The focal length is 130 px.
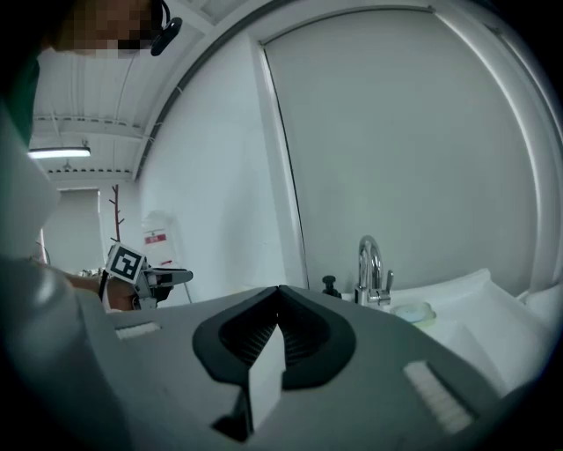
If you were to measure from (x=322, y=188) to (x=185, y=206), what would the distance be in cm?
96.8

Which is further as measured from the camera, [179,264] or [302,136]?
[179,264]

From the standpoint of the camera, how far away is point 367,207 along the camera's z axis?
17.07 inches

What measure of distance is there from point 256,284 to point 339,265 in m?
0.399

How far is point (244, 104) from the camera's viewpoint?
0.543 metres

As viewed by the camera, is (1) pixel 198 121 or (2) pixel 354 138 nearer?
(2) pixel 354 138

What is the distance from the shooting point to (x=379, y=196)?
1.344ft

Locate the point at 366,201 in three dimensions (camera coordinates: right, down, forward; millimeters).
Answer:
(318, -78, 433)

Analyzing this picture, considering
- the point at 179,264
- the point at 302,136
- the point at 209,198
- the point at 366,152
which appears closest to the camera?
the point at 366,152

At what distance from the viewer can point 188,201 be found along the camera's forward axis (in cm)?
85.5

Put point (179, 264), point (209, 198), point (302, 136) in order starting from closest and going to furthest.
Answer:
point (302, 136), point (209, 198), point (179, 264)

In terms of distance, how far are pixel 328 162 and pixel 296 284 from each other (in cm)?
51.6

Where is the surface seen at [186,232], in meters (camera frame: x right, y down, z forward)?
(-0.728, 0.082, 0.911)

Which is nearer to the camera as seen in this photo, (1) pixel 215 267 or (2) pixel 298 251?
(2) pixel 298 251

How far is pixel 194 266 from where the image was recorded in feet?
2.901

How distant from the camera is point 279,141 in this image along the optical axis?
0.503 metres

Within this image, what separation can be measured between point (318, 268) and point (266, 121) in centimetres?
67.9

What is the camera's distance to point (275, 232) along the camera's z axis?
0.540 meters

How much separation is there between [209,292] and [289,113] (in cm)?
118.4

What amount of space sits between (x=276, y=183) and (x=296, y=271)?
36.4cm

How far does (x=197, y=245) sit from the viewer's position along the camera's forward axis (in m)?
0.837

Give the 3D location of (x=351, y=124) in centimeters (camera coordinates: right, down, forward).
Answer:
(28.6, -38.9, 41.9)

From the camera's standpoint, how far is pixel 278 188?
513mm
